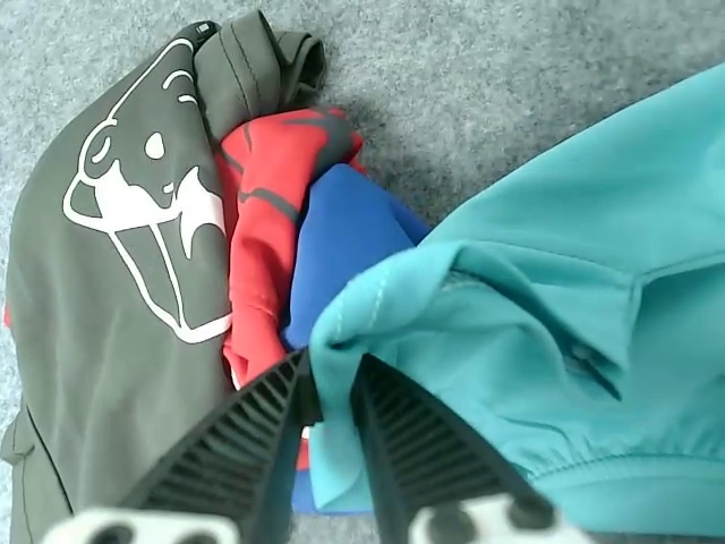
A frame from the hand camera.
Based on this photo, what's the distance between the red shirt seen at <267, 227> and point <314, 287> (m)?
~0.025 metres.

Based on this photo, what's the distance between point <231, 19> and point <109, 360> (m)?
~0.180 metres.

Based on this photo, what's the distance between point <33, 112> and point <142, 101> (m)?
~0.147 metres.

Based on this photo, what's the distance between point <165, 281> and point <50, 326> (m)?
~0.074 metres.

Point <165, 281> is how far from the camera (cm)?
~20.1 centimetres.

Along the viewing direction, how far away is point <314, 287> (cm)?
~15.7 centimetres.

